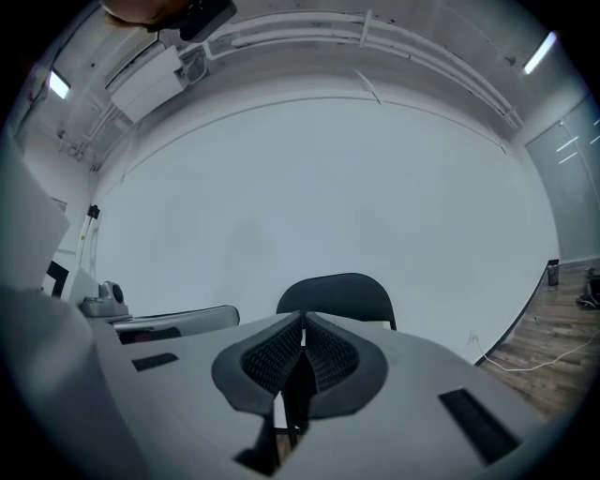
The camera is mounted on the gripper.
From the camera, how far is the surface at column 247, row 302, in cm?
about 55.0 cm
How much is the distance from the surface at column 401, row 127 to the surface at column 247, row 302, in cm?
about 134.3 cm
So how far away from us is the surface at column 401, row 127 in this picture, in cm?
about 66.0 cm
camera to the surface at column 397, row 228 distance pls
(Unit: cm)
about 55.6 cm
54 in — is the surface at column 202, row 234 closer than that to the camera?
yes
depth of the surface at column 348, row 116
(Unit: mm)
about 683 mm
